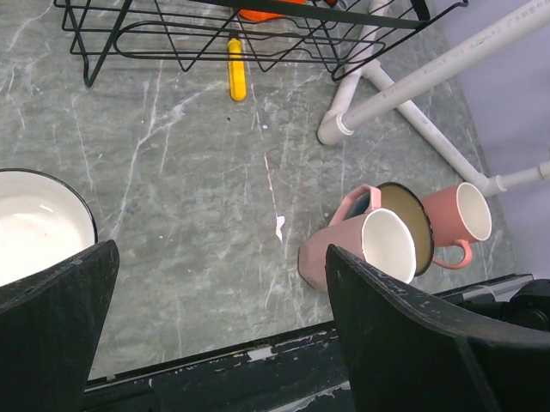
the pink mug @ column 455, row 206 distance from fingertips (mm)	445
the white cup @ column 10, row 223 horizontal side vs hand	left
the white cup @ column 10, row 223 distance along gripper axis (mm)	94
